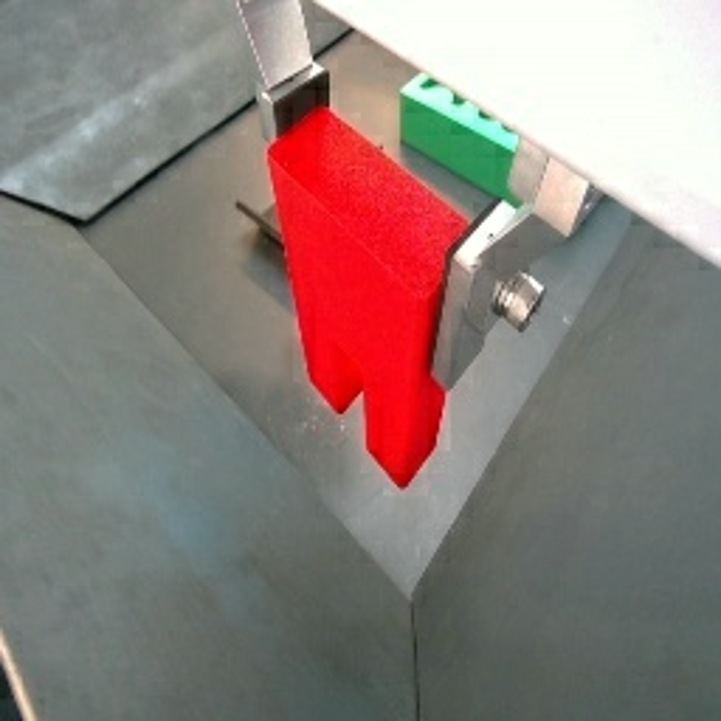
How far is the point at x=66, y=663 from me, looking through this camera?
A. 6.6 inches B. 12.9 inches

A.

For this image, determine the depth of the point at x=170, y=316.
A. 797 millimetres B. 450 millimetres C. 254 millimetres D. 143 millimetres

B.

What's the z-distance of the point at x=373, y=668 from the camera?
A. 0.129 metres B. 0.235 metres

B.

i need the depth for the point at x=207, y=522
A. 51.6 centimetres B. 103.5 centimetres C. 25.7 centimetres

C.

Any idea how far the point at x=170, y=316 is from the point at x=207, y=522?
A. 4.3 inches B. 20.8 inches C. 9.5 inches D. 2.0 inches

C.

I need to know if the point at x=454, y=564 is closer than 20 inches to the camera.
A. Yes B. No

A.

